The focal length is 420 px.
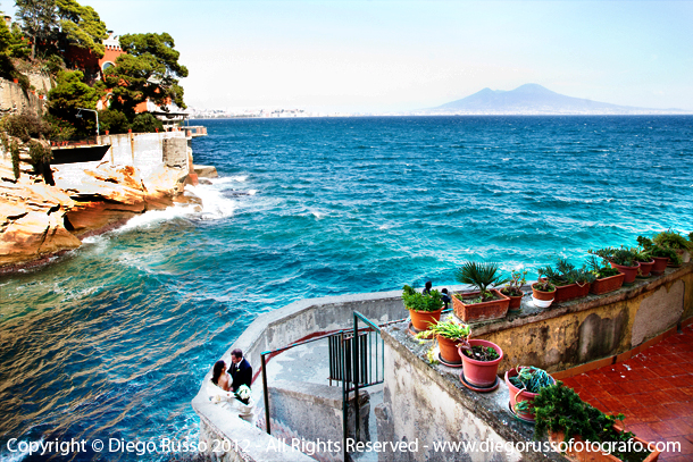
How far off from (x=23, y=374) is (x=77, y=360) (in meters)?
1.29

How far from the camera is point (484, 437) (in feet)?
11.2

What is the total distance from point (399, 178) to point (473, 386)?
44256 millimetres

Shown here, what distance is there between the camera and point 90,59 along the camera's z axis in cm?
3803

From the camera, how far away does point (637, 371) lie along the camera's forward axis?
5.54 metres

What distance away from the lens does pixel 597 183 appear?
42688mm

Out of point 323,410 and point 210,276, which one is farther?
point 210,276

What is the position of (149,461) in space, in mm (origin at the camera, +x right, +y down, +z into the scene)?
(-3950, 4621, 8453)

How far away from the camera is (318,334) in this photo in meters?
9.12

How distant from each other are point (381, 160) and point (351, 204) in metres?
30.8

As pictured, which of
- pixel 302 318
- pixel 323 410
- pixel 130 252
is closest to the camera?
pixel 323 410

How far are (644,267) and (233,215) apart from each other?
26.9 meters

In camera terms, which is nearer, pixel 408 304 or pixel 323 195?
pixel 408 304

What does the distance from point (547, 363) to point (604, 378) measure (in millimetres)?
1031

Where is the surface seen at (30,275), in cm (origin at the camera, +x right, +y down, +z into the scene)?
(-1398, 196, 1864)

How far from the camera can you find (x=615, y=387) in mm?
5230

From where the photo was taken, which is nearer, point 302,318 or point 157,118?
point 302,318

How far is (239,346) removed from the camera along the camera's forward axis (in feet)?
24.6

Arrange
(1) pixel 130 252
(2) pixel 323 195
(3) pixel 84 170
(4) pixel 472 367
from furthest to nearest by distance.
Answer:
1. (2) pixel 323 195
2. (3) pixel 84 170
3. (1) pixel 130 252
4. (4) pixel 472 367

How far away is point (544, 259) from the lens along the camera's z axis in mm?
21516

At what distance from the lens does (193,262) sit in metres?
20.6

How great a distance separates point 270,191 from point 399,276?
74.6 feet

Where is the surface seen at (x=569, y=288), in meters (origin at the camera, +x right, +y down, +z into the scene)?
(2.66, 0.69, 5.03)
